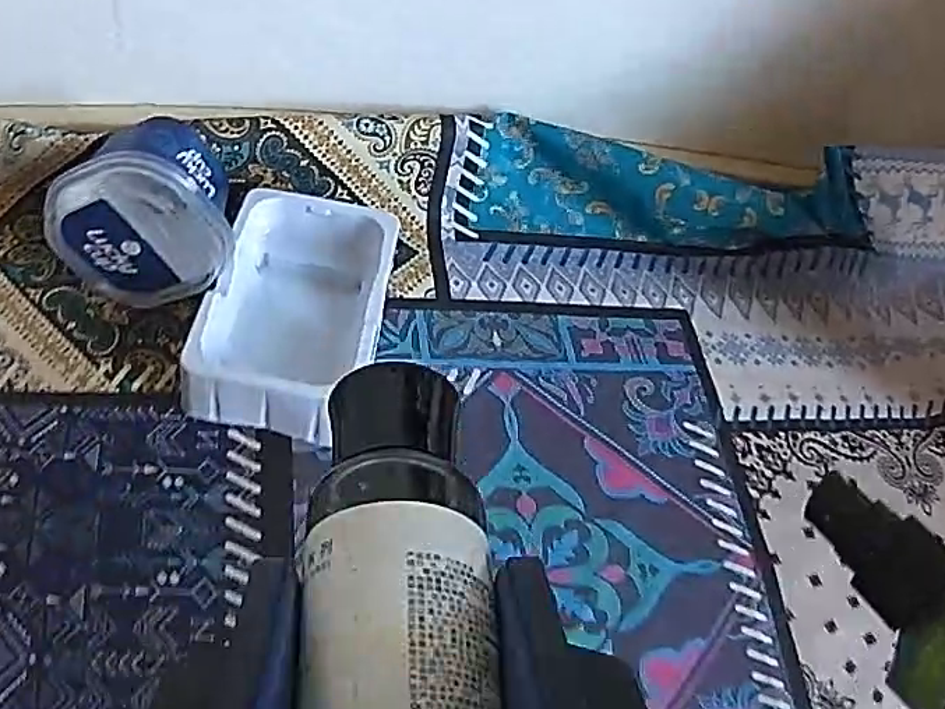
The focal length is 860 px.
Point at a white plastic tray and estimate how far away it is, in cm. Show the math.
Location: (292, 313)
Edges: (207, 293), (377, 338)
Span in the image = √((377 − 207)² + (338 − 293)²) = 176 px
Actual span ≈ 7.2 cm
Depth = focal length × actual span ÷ span in the image = 860 × 7.2 ÷ 176 = 35.2 cm
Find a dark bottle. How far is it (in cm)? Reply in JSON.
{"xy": [397, 631], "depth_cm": 10.2}
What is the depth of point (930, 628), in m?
0.140
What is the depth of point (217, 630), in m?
0.288
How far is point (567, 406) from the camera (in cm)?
37.0
